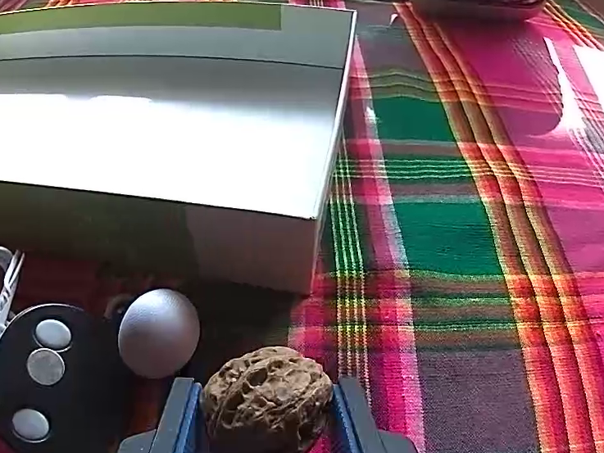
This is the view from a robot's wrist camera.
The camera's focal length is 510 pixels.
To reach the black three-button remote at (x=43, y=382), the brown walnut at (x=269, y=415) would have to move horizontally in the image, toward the left.
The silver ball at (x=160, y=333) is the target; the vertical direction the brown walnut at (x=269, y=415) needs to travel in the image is up.
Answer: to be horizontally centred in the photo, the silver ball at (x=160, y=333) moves right.
